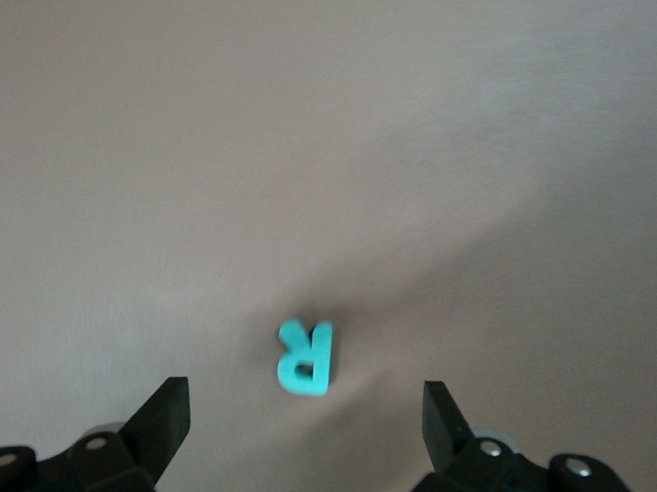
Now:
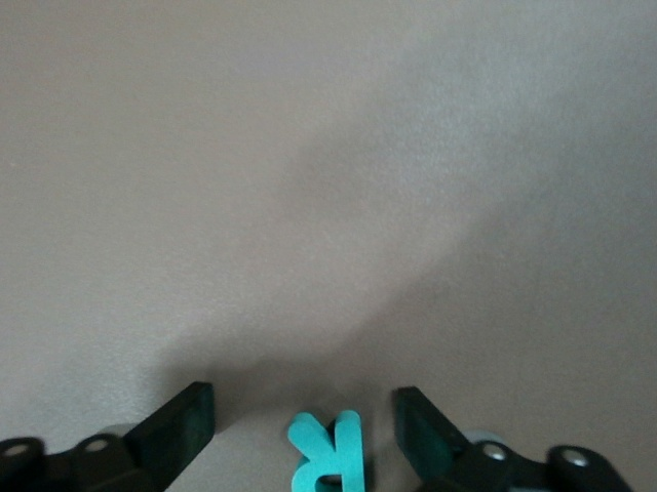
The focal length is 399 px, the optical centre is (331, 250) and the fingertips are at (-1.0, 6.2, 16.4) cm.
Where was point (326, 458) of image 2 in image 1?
[304, 353]
